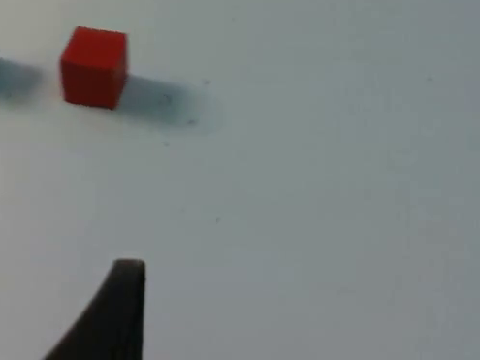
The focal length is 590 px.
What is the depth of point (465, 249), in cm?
44.8
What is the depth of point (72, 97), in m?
0.538
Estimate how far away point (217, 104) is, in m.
0.546
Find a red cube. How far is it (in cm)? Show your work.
Location: (93, 66)
Edge pixels: (88, 106), (98, 29)
Size in the image = sqrt((98 - 88)^2 + (106 - 29)^2) = 78 px
True size: about 7.0 cm
Depth = focal length * true size / size in the image = 590 * 7.0 / 78 = 52.9 cm
